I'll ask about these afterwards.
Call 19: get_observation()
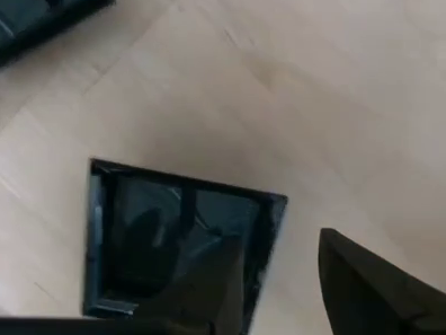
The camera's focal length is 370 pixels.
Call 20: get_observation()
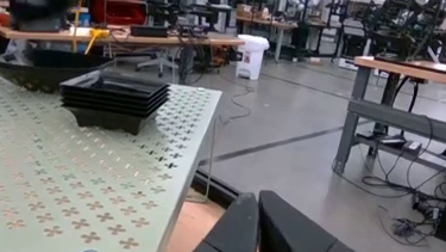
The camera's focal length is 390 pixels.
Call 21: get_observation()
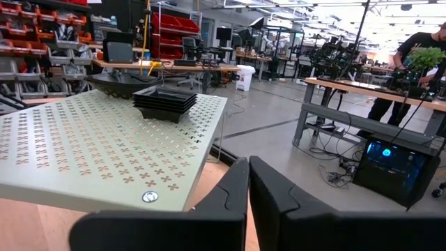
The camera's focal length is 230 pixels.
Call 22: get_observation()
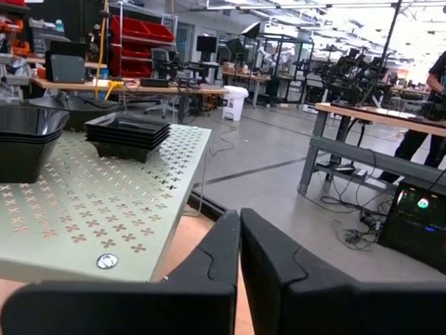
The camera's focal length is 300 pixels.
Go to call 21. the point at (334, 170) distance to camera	234.7 centimeters
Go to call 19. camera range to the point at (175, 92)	12.5 centimeters
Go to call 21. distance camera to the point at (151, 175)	16.0 centimeters
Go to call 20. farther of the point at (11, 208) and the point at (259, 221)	the point at (11, 208)
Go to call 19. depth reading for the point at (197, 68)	12.2 centimeters
